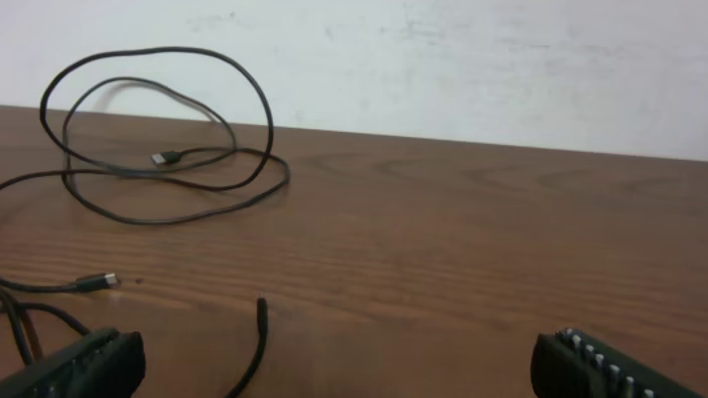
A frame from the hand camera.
> Please tell me the depth of the point at (249, 1) as seen from the camera.
52.9 cm.
> Depth order question: does the point at (494, 250) come after the point at (616, 169) going away from the camera? True or false?
False.
> Distance of the point at (0, 128) from the lens?
53.3 cm.
> Am I right that the point at (544, 277) is closer to the camera than the point at (656, 346), or not? True or false?
False.
> Along the viewing direction, how far away is the point at (485, 69)?
57.2 cm.
> Next, the distance between the point at (544, 277) and the point at (0, 128).
65.6 cm.
